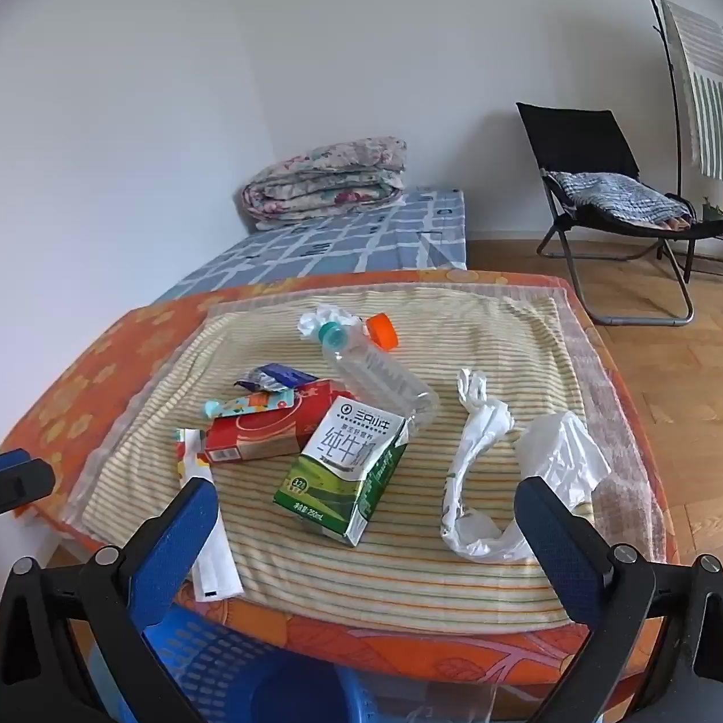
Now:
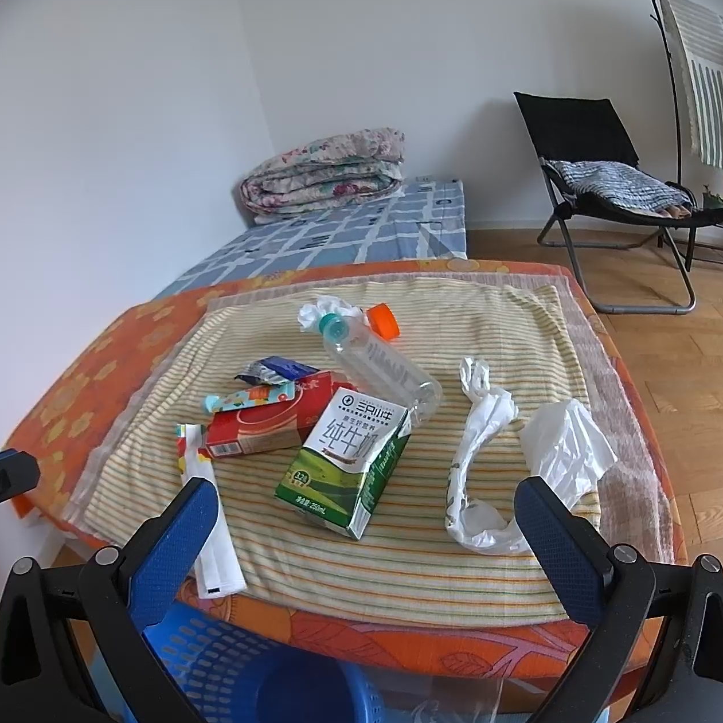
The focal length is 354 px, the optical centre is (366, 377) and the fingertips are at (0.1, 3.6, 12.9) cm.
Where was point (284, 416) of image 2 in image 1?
[283, 423]
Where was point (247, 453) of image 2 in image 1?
[246, 459]
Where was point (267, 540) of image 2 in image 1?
[265, 546]
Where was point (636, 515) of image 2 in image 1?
[629, 525]
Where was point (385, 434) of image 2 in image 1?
[383, 443]
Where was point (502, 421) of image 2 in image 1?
[498, 432]
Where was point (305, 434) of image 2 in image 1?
[303, 442]
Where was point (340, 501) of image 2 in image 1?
[338, 508]
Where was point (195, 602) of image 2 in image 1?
[192, 606]
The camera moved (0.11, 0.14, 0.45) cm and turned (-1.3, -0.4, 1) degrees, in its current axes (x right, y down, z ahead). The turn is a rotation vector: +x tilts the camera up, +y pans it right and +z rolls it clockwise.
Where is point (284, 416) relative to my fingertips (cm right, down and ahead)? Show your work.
Match in image 1: (283, 423)
Lens distortion: small
Without the rotation = (283, 423) rotated by (1.3, 0.4, -1) degrees = (287, 416)
Shift in x = 287 − 284 = 3 px, too small to triangulate
Estimated depth ≈ 32.7 cm
Right of the camera ≈ -7.7 cm
Down from the camera ≈ 3.7 cm
Offset = (right, down, depth) − fingertips = (-7.7, 3.7, 32.7) − (0.1, 3.6, 12.9) = (-7.8, 0.1, 19.8) cm
Would the fingertips close on that exact spot? no
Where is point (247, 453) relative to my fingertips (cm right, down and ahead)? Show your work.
Match in image 1: (246, 459)
Lens distortion: small
Without the rotation = (246, 459) rotated by (1.3, 0.4, -1) degrees = (251, 452)
Shift in x = 251 − 247 = 4 px, too small to triangulate
Estimated depth ≈ 32.4 cm
Right of the camera ≈ -11.6 cm
Down from the camera ≈ 7.4 cm
Offset = (right, down, depth) − fingertips = (-11.6, 7.4, 32.4) − (0.1, 3.6, 12.9) = (-11.7, 3.8, 19.5) cm
Would the fingertips close on that exact spot? no
